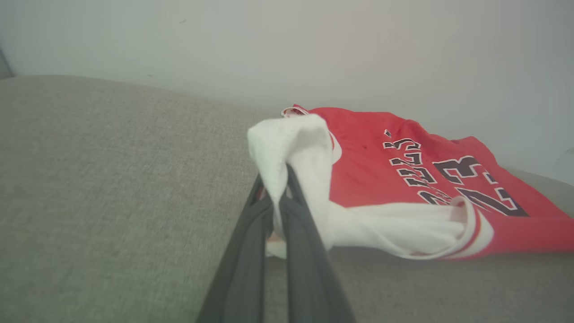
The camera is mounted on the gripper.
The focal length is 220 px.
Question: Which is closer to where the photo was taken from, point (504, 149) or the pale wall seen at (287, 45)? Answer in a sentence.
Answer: Between point (504, 149) and the pale wall seen at (287, 45), the one that comes first in depth is the pale wall seen at (287, 45).

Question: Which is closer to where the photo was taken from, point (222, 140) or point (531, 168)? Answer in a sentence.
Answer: Between point (222, 140) and point (531, 168), the one that comes first in depth is point (222, 140).

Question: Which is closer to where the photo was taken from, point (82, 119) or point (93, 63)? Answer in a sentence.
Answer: Between point (82, 119) and point (93, 63), the one that comes first in depth is point (82, 119).

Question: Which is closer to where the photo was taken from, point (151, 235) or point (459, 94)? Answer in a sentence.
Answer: Between point (151, 235) and point (459, 94), the one that comes first in depth is point (151, 235).

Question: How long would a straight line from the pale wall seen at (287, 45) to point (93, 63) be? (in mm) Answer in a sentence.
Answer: The straight-line distance between the pale wall seen at (287, 45) and point (93, 63) is 418 millimeters.

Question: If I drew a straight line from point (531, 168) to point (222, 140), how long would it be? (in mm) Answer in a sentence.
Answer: Point (531, 168) and point (222, 140) sit about 792 millimeters from each other.

